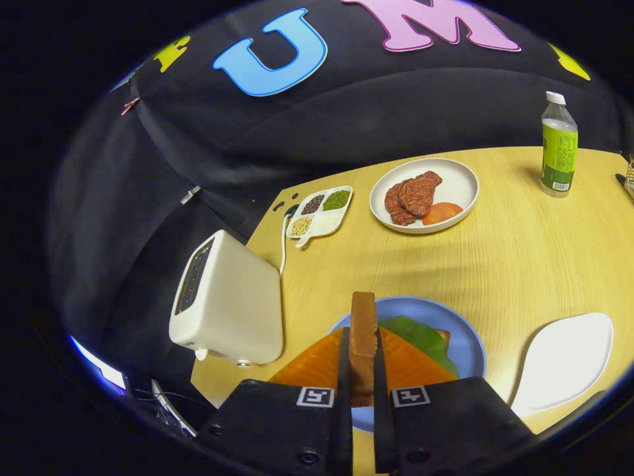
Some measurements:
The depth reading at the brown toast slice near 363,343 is eleven centimetres.
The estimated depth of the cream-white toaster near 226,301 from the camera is twenty-seven centimetres.
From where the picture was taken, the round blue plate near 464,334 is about seventeen centimetres away.
